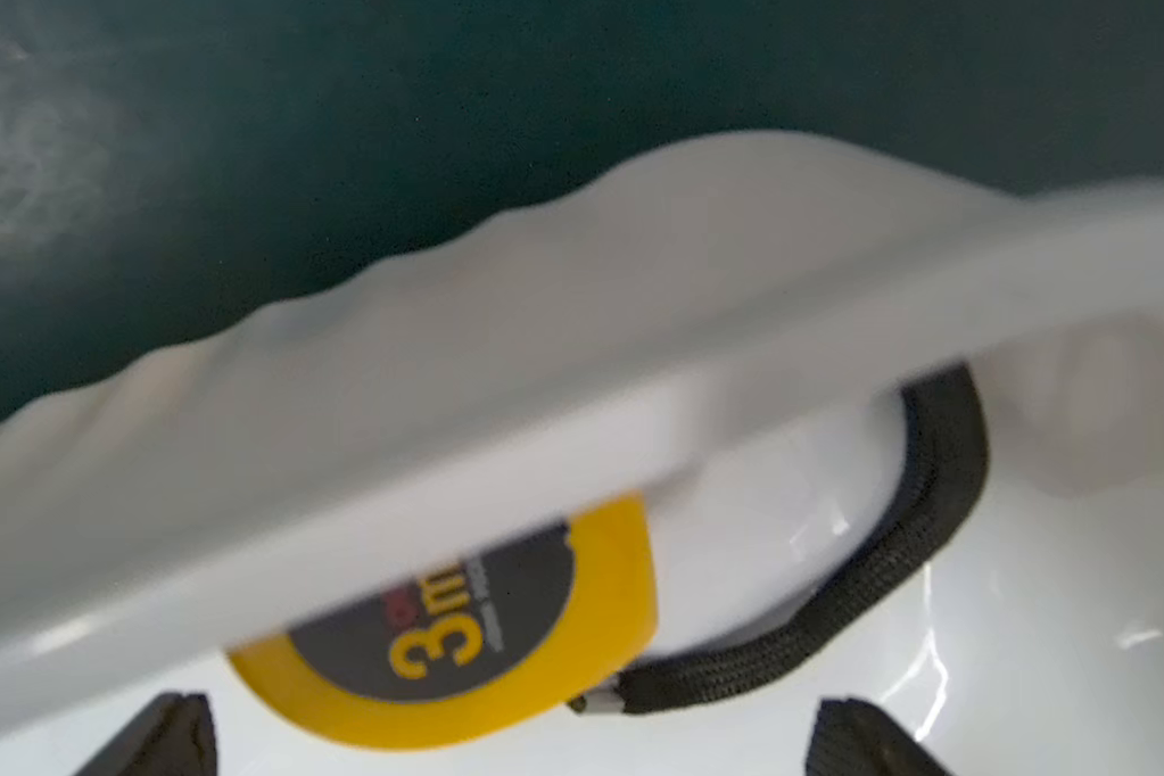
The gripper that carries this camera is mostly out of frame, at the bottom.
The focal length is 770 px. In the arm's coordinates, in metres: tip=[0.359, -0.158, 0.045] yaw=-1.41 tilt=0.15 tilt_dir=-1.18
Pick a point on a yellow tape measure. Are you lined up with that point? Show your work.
Yellow tape measure: at (448, 657)
Spot straight below the gripper: (507, 695)
Gap right in the picture ≈ -0.008 m
Gap up in the picture ≈ 0.008 m
Picture right, in the arm's axes = (cos(yaw), sin(yaw)) = (cos(-1.41), sin(-1.41)) = (0.160, -0.987)
Picture up, in the arm's axes = (-sin(yaw), cos(yaw)) = (0.987, 0.160)
Move = gap right · picture right + gap up · picture up = -0.008 · (0.160, -0.987) + 0.008 · (0.987, 0.160) = (0.007, 0.009) m
New position = tip + move = (0.359, -0.158) + (0.007, 0.009) = (0.366, -0.149) m
Length of the move = √(0.007² + 0.009²) = 0.011 m
Lined up (within 0.02 m)? 0.011 < 0.02, so yes
